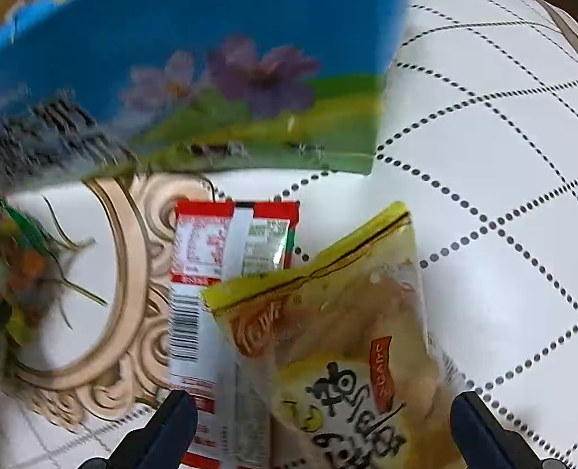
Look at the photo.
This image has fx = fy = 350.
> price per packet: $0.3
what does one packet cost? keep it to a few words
$0.3 per packet
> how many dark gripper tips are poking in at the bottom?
two of them
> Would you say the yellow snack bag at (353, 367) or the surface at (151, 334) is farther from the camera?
the surface at (151, 334)
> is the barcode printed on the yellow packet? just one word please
no
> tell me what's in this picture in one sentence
a shiny yellow packet and a red and white packet with a barcode lie on a white patterned cloth, next to a box with flowers printed on it and a green and orange item at the left edge.
